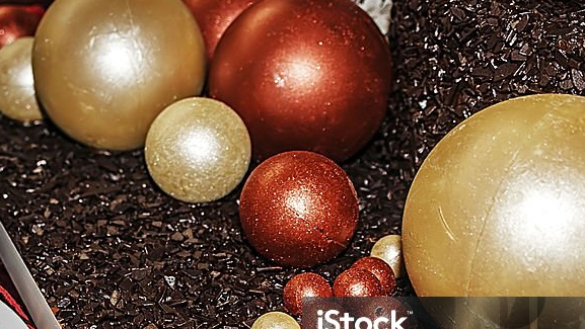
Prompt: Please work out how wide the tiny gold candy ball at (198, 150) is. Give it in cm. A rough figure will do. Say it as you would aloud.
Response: four centimetres

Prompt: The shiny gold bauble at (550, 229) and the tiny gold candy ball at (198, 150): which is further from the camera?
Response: the tiny gold candy ball

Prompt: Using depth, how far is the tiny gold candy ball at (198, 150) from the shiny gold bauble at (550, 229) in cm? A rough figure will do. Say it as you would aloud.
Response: fifteen centimetres

